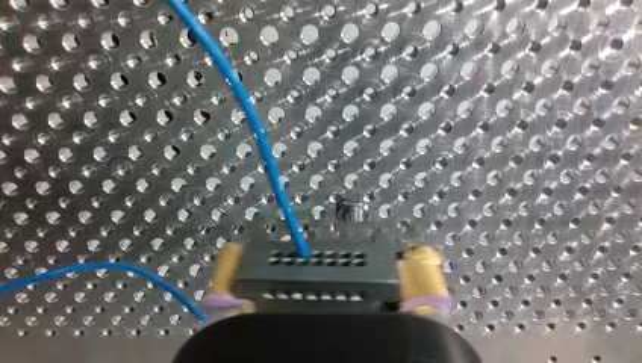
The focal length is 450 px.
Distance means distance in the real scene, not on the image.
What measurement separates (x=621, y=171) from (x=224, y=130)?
222mm

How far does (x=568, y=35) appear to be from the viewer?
0.734 feet

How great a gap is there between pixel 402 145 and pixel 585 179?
4.15 inches

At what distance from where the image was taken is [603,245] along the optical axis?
0.276m

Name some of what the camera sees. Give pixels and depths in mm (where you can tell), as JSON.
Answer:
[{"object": "black connector", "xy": [314, 274]}, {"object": "table", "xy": [492, 114], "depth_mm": 242}]

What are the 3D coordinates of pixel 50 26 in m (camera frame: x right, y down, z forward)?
(-0.136, -0.084, 0.229)

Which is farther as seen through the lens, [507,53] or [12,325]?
[12,325]

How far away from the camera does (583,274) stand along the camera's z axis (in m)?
0.286

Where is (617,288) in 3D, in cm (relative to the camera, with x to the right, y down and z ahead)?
(18.6, 6.0, 29.0)

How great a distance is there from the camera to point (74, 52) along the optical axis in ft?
0.766

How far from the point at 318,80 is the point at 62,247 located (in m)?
0.194

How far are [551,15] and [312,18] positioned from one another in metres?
0.115

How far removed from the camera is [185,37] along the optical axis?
9.03 inches

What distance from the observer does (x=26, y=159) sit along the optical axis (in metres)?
0.261

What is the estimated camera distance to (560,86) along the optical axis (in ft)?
0.771

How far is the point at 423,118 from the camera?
0.244m

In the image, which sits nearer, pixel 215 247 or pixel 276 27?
pixel 276 27

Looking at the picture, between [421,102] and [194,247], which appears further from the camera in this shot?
[194,247]
